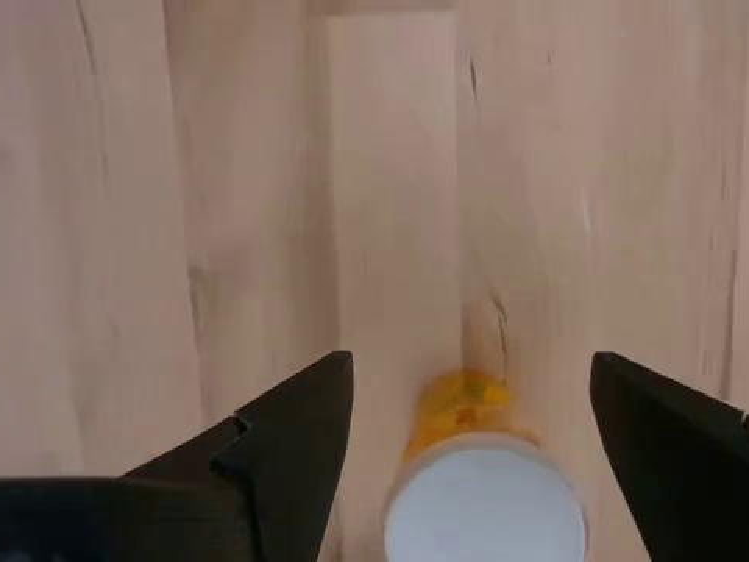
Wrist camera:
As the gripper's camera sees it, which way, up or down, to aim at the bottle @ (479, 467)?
down
